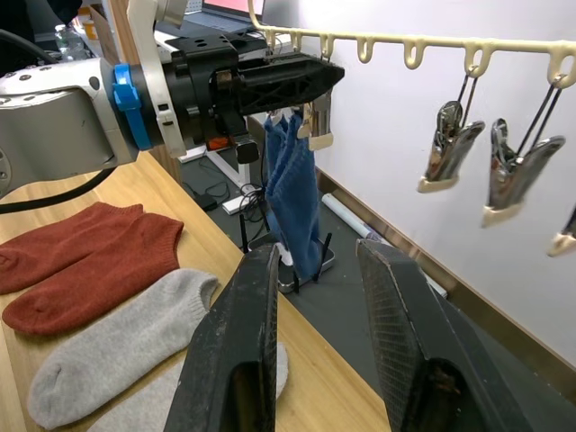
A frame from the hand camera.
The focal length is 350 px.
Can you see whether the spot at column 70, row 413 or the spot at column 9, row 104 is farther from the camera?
The spot at column 70, row 413.
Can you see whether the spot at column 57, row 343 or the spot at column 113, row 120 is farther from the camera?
The spot at column 57, row 343.
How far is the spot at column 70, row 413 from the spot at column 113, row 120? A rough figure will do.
0.24 metres.
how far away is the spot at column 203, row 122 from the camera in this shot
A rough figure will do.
0.22 metres.
